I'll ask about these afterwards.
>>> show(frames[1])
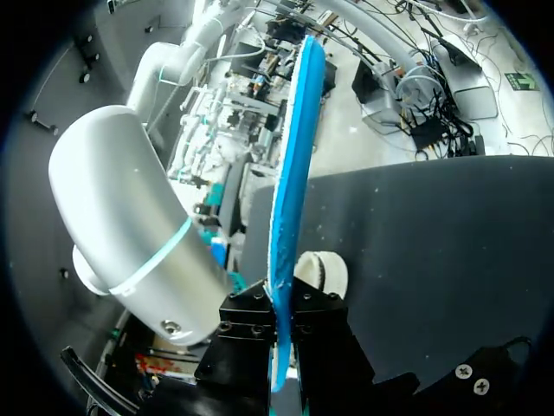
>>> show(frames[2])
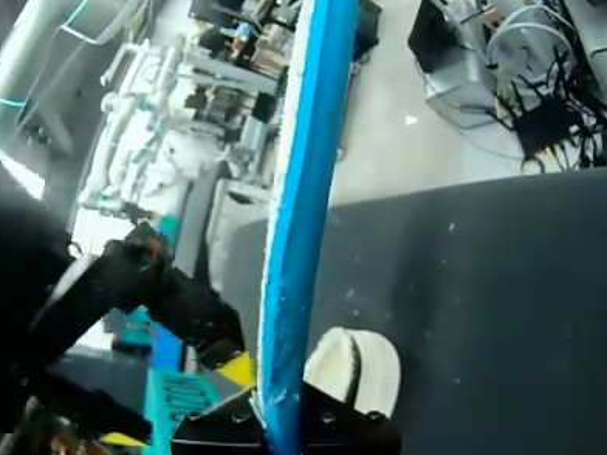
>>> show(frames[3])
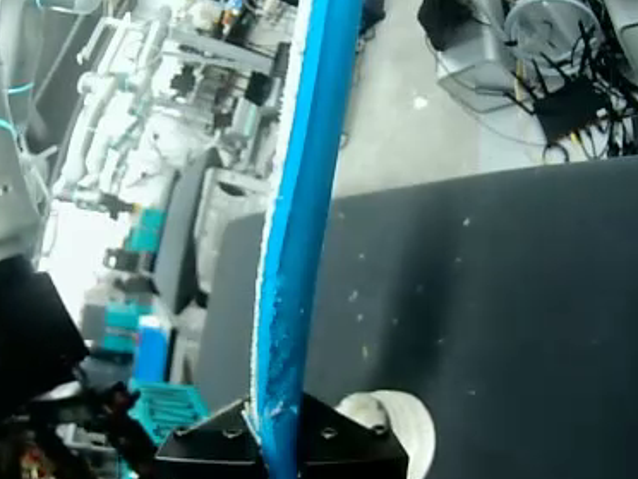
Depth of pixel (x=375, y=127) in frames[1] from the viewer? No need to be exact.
88 cm
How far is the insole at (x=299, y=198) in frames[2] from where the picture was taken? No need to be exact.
6 cm
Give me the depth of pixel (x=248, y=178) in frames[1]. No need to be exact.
140 cm
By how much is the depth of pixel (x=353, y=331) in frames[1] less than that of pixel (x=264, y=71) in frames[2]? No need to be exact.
194 cm
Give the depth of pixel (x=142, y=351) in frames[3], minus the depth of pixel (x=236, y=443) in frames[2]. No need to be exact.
134 cm
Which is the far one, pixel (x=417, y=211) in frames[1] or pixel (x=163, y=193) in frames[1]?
pixel (x=417, y=211) in frames[1]
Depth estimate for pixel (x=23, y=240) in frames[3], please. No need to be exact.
16 cm
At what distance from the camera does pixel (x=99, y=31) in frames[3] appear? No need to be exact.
151 cm
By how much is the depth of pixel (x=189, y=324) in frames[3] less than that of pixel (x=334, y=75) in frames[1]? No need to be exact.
29 cm
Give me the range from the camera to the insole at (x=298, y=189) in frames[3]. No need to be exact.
7 cm
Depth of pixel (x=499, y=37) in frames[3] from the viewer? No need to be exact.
71 cm
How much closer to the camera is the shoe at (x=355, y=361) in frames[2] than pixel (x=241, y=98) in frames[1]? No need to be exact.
151 cm
